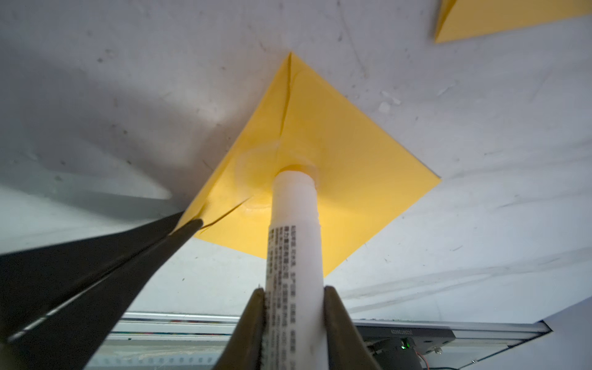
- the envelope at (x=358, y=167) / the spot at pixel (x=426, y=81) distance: 0.046 m
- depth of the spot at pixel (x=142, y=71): 0.076 m
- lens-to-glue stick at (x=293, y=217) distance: 0.092 m
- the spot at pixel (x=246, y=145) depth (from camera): 0.098 m
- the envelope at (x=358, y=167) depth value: 0.112 m
